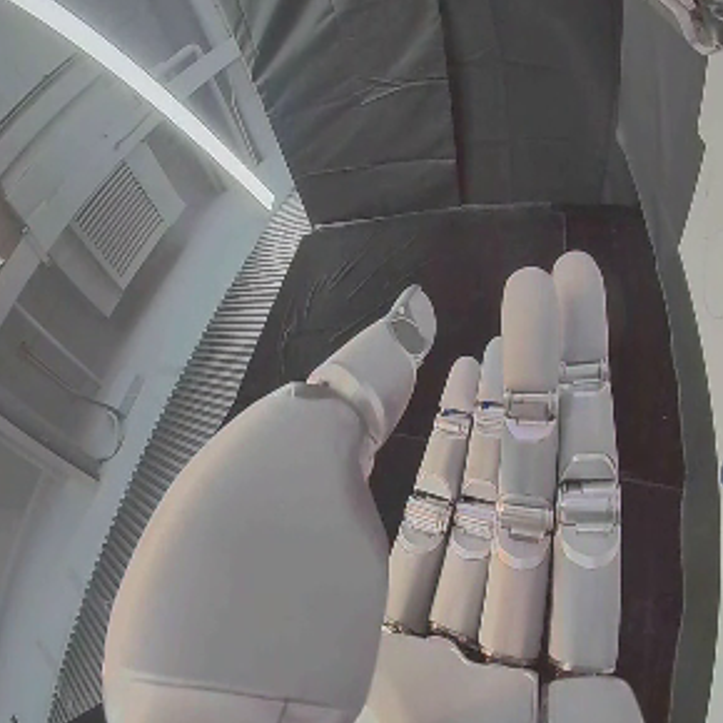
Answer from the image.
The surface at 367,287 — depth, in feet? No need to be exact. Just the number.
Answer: 4
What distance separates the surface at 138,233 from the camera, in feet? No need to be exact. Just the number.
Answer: 5
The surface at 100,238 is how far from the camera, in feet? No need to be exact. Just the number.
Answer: 5
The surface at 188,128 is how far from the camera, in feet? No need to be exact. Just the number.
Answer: 5
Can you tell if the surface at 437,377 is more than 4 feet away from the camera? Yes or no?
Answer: no
